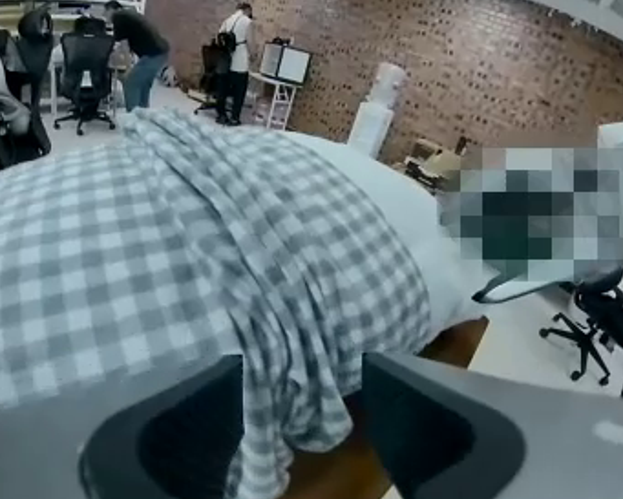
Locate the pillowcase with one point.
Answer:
[150, 258]

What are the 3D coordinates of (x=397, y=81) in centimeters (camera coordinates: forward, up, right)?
(252.8, 174.4, 92.1)

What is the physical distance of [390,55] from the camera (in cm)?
264.0

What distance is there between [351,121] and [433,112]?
3.142 feet

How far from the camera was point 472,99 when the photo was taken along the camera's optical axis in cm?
246.0

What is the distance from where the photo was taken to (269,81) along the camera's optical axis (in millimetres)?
2916

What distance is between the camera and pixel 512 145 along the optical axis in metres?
2.44

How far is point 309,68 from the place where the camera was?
10.019ft

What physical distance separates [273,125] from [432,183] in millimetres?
2086

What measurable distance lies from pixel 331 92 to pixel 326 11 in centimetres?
107.0

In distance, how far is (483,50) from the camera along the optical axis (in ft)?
7.28

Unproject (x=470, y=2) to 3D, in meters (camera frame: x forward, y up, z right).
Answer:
(2.065, 2.594, 1.761)

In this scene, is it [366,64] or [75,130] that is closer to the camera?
[75,130]

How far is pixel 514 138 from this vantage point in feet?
7.88

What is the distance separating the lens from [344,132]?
316.9 centimetres

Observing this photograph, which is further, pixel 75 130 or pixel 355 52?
pixel 355 52

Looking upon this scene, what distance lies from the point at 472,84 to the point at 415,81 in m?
0.62
